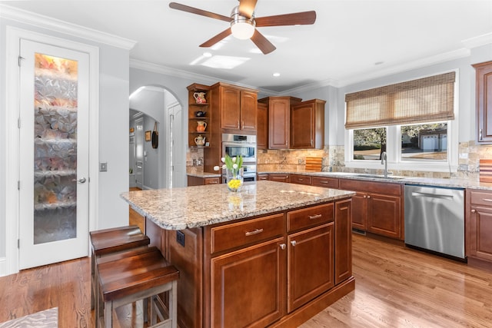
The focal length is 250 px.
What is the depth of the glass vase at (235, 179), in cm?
231.4
